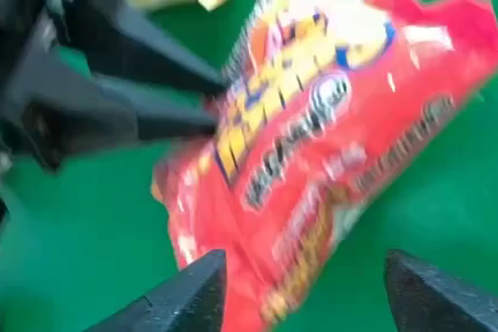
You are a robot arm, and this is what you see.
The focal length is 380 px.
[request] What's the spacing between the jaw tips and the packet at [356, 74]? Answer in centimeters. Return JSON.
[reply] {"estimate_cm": 6.2}
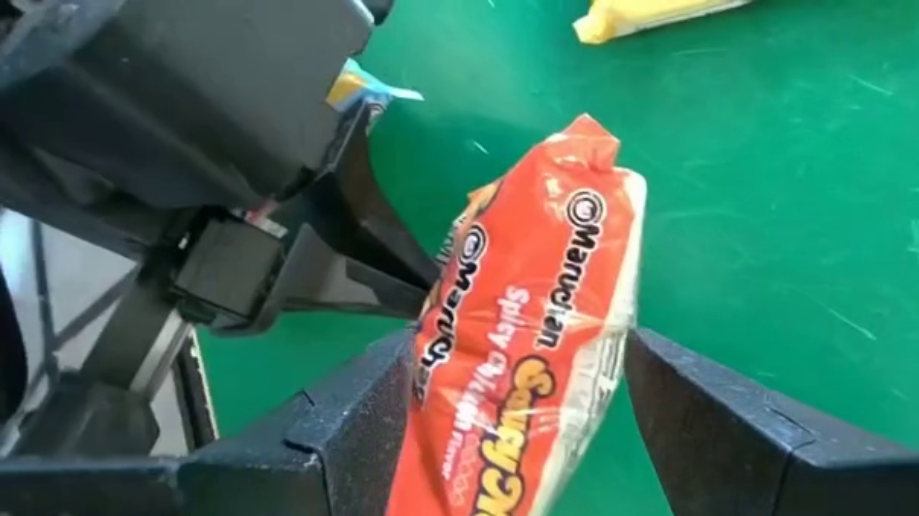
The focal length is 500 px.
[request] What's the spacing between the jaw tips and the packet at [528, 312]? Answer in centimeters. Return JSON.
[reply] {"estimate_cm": 1.4}
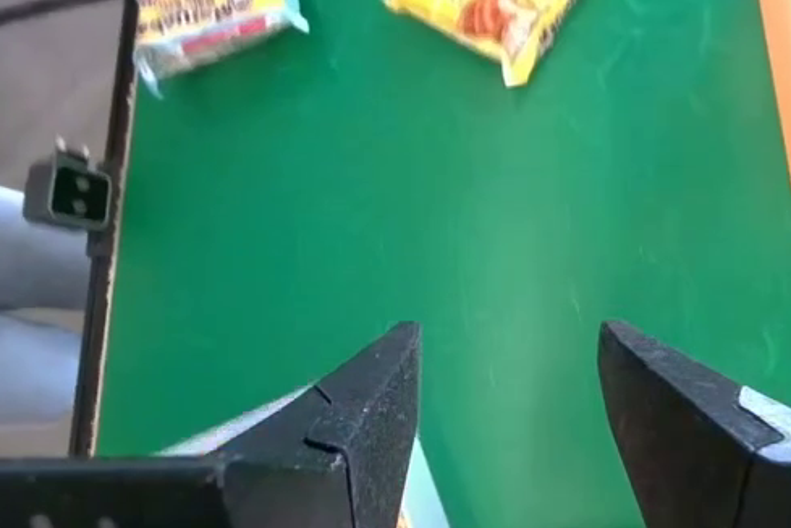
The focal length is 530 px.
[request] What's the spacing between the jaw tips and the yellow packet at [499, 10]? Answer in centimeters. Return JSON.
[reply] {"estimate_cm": 29.6}
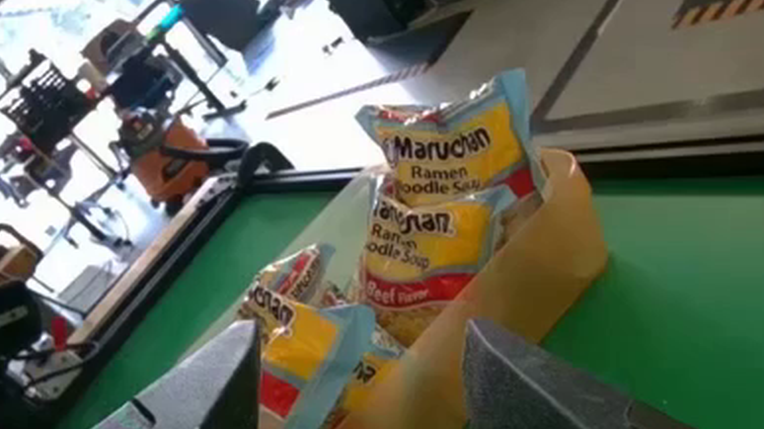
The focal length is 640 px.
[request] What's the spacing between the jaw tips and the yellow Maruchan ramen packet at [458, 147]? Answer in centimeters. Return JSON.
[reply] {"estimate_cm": 30.8}
